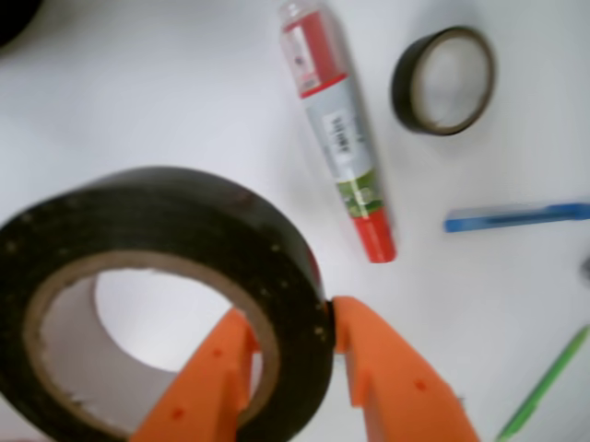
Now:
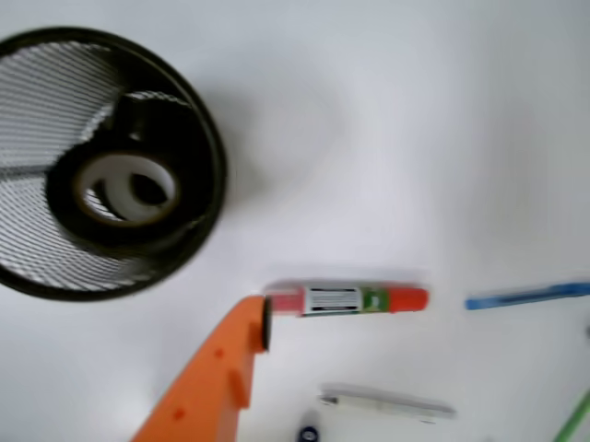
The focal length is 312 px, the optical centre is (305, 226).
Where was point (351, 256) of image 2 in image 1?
[287, 143]
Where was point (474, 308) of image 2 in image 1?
[455, 231]
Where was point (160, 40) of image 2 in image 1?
out of view
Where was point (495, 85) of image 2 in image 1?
out of view
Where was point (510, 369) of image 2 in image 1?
[491, 311]
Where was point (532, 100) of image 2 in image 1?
out of view
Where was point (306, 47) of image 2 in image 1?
out of view
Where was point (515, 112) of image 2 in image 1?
out of view
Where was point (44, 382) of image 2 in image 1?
out of view
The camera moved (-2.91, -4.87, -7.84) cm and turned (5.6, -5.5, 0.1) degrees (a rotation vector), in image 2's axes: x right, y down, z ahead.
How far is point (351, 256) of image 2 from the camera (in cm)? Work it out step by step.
In image 1: (287, 143)
Lens distortion: small
Without the rotation = (287, 143) rotated by (-5.6, 5.5, -0.1) degrees = (317, 175)
Shift in y = 175 − 256 = -81 px
Pixels from centre = 175 − 226 = -51 px
Depth = (focal length × move down − pixels from centre × move ahead) ÷ shift = (312 × (-4.87) − (-51) × (-7.84)) ÷ (-81) = (-1519.44 − 399.84) ÷ (-81) = -1919.28 ÷ (-81) = 23.7 cm
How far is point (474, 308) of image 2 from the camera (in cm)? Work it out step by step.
In image 1: (455, 231)
Lens distortion: small
Without the rotation = (455, 231) rotated by (-5.6, 5.5, -0.1) degrees = (495, 262)
Shift in y = 262 − 308 = -46 px
Pixels from centre = 262 − 226 = 36 px
Depth = (focal length × move down − pixels from centre × move ahead) ÷ shift = (312 × (-4.87) − 36 × (-7.84)) ÷ (-46) = (-1519.44 − (-282.24)) ÷ (-46) = -1237.2 ÷ (-46) = 26.9 cm
